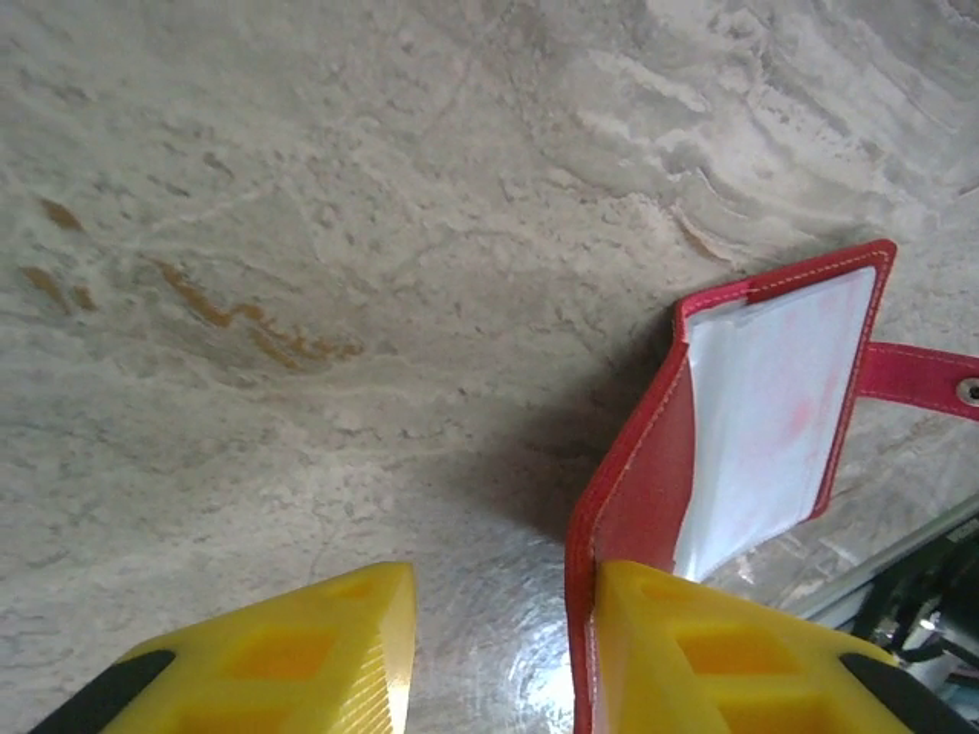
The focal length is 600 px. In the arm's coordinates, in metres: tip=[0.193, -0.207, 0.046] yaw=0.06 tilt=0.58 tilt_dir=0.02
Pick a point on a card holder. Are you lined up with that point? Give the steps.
Card holder: pixel (765, 413)
Where the gripper would land: (405, 473)
Offset right in the image ≈ 0.109 m
Offset up in the image ≈ -0.019 m (measured in the arm's xy plane; from this camera angle, the point appears above the landing spot)
Image right, in the arm's axes = (cos(yaw), sin(yaw)) = (cos(0.06), sin(0.06)) = (0.998, 0.060)
Image up, in the arm's axes = (-sin(yaw), cos(yaw)) = (-0.060, 0.998)
Move = offset right * image right + offset up * image up = 0.109 * (0.998, 0.060) + (-0.019) * (-0.060, 0.998) = (0.110, -0.012) m
Target = tip + move = (0.193, -0.207) + (0.110, -0.012) = (0.303, -0.219) m
Length of the move = sqrt(0.110^2 + (-0.012)^2) = 0.111 m
Lined up (within 0.02 m)? 0.111 >= 0.02, so no
